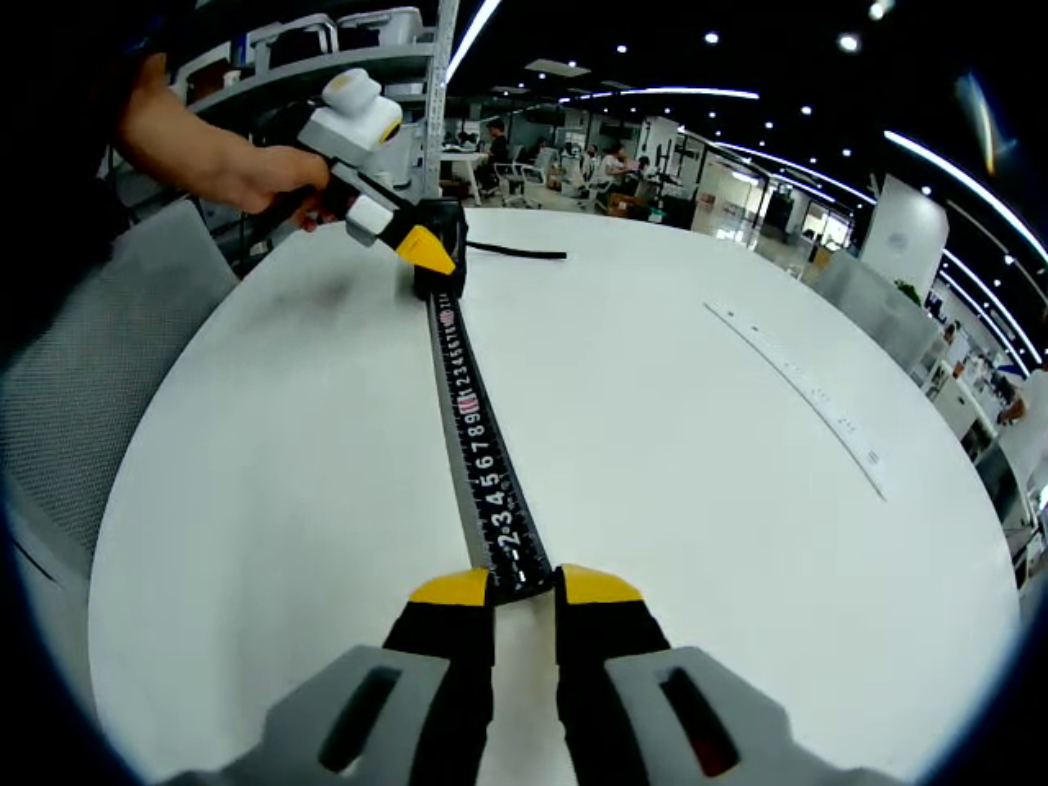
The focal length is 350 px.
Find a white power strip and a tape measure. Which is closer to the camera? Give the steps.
White power strip: at (750, 334), depth: about 33.2 cm
Tape measure: at (503, 541), depth: about 12.7 cm
Depths: 12.7 < 33.2
Closer to the camera: tape measure
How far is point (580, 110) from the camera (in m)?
4.275
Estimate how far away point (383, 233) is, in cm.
22.0
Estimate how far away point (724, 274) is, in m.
0.504
